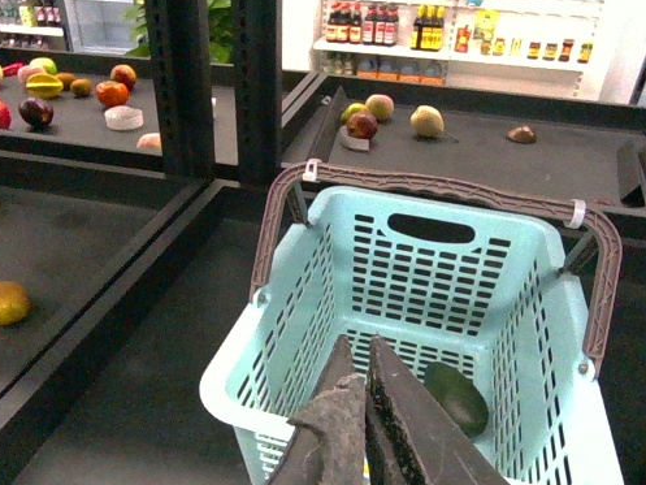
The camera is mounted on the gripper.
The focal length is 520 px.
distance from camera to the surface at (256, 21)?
Roughly 81.7cm.

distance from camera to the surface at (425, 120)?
Roughly 140.7cm.

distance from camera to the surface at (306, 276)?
Roughly 56.2cm.

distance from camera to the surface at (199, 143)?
Roughly 94.9cm.

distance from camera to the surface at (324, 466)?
Roughly 6.9cm.

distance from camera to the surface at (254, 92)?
Roughly 87.2cm.

